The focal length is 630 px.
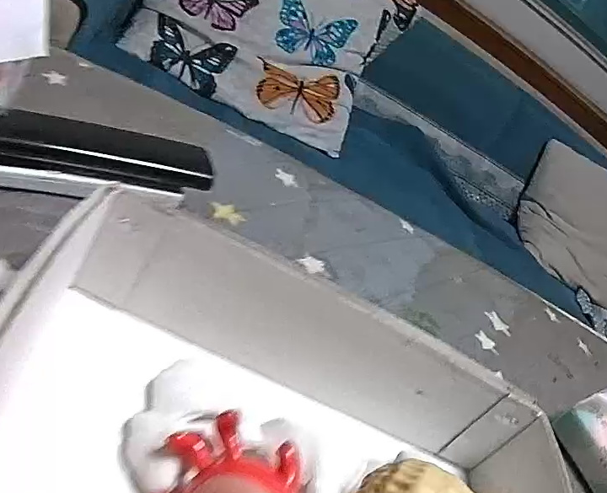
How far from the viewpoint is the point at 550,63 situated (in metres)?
2.43

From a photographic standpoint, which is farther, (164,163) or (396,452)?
(164,163)

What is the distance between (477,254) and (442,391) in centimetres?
135.9

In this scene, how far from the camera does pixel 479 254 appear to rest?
165.0 cm

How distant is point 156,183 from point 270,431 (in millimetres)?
196

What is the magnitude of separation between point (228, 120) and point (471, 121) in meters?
0.89

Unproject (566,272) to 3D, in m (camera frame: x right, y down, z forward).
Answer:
(0.854, 0.061, 1.932)

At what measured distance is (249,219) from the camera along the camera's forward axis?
1.563 feet

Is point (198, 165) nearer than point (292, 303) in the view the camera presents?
No

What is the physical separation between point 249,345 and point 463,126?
1789 millimetres

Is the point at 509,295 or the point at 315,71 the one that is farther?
the point at 315,71

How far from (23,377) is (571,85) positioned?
8.580ft

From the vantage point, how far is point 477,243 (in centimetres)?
170.2

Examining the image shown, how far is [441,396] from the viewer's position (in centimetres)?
35.1

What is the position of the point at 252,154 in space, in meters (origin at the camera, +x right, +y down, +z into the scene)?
(-0.047, -0.084, 0.564)

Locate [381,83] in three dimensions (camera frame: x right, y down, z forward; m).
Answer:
(0.227, -0.511, 1.894)

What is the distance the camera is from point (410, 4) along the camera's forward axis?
167.0cm

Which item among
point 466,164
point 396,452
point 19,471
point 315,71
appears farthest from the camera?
point 466,164

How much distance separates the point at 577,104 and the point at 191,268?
7.526ft

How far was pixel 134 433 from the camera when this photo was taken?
26.1 cm

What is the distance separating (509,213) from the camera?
2.06 m

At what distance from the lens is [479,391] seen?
34.8 cm

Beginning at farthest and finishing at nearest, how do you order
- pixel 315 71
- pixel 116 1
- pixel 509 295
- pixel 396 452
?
pixel 315 71 → pixel 116 1 → pixel 509 295 → pixel 396 452
